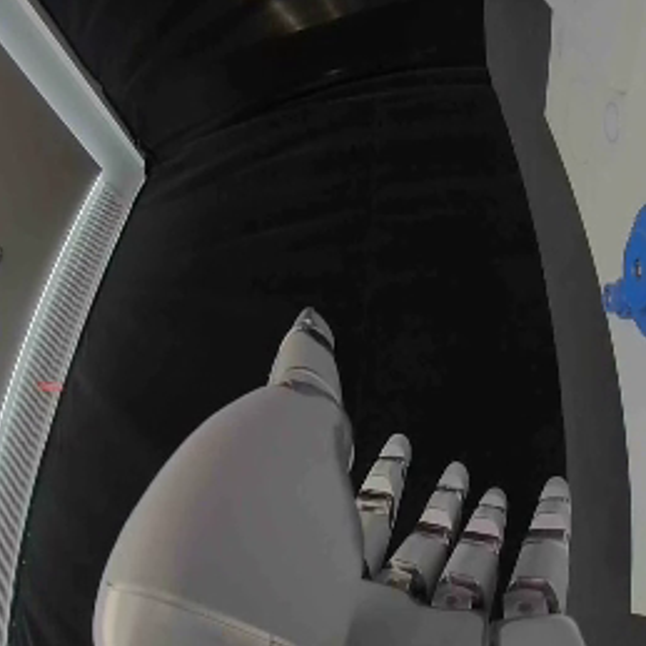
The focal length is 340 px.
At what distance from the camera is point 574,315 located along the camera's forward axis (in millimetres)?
255

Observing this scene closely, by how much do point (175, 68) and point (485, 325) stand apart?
1.68 metres

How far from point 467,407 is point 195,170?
1.44 meters

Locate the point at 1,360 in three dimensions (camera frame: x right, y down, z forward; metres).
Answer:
(-1.357, 0.079, 1.029)

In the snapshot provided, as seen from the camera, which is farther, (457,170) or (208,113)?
(208,113)

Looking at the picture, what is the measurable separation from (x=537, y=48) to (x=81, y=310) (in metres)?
1.77

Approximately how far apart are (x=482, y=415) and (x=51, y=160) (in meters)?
2.00

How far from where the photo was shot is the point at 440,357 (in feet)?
2.07

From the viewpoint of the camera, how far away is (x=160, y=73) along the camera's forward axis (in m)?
1.48

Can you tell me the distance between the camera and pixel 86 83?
4.772 ft

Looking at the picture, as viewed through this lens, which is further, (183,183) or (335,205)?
(183,183)

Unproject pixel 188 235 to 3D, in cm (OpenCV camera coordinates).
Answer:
(-51.7, -28.1, 124.1)

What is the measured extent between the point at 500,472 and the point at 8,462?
5.420ft

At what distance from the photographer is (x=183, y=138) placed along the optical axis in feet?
5.76

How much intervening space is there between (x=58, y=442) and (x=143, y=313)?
0.58 meters

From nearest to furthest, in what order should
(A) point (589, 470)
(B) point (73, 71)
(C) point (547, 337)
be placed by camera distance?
(A) point (589, 470) < (C) point (547, 337) < (B) point (73, 71)

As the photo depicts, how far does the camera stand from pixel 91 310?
4.548ft

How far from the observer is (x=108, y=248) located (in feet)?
5.15

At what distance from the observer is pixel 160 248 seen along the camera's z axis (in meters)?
1.31

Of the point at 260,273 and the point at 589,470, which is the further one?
the point at 260,273

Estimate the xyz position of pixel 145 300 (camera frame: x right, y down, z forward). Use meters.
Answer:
(-0.669, -0.082, 1.181)

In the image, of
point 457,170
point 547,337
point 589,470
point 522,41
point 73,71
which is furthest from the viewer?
point 73,71

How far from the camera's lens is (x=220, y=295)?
3.228ft
